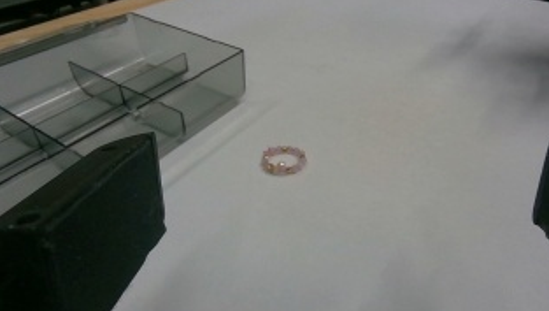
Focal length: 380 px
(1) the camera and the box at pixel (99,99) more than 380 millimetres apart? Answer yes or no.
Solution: No.
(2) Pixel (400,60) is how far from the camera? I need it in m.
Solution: 0.345 metres from the camera.
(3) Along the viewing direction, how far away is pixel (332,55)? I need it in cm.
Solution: Maybe 35.5 centimetres.
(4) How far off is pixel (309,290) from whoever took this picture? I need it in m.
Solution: Estimated at 0.179 metres.
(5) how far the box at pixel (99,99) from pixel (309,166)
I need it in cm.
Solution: Best guess: 16.9 centimetres.
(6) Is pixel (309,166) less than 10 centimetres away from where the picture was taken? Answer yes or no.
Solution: No.
